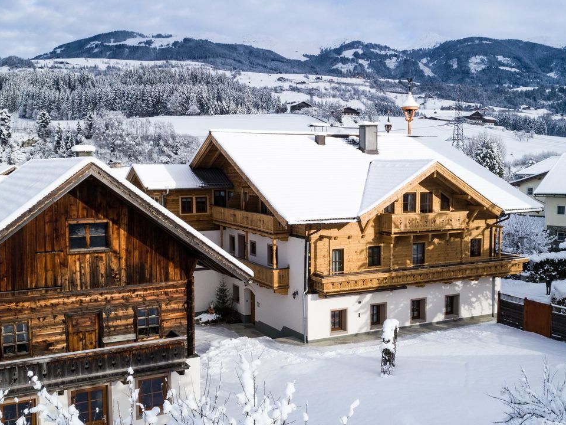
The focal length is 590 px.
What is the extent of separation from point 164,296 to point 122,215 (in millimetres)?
2662

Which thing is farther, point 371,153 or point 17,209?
point 371,153

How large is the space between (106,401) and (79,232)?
15.7ft

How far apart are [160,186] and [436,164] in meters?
13.6

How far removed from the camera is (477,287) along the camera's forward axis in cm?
2936

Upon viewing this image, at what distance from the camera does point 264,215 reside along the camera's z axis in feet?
87.2

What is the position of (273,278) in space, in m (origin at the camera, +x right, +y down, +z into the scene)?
(-0.39, 2.93, 26.02)

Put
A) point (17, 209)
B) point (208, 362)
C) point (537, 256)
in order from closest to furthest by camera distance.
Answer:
point (17, 209) < point (208, 362) < point (537, 256)

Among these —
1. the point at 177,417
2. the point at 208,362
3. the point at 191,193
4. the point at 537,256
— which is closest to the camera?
the point at 177,417

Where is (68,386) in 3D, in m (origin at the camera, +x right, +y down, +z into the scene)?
(-5.62, 4.58, 15.61)

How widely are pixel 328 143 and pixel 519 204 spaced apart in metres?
10.5

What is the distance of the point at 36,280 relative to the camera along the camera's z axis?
1576cm

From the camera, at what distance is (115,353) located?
633 inches

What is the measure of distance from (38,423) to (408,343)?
15.1 m

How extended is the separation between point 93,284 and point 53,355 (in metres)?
2.08

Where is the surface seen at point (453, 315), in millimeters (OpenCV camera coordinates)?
(8532, 5160, 29159)

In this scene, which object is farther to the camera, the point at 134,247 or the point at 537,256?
the point at 537,256

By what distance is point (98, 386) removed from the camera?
53.6 ft

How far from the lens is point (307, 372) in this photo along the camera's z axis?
21547 mm

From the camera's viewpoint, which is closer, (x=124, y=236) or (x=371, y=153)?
(x=124, y=236)

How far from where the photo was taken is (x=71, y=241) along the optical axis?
630 inches

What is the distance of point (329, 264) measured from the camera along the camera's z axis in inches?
1027

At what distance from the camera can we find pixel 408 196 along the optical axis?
89.3 feet
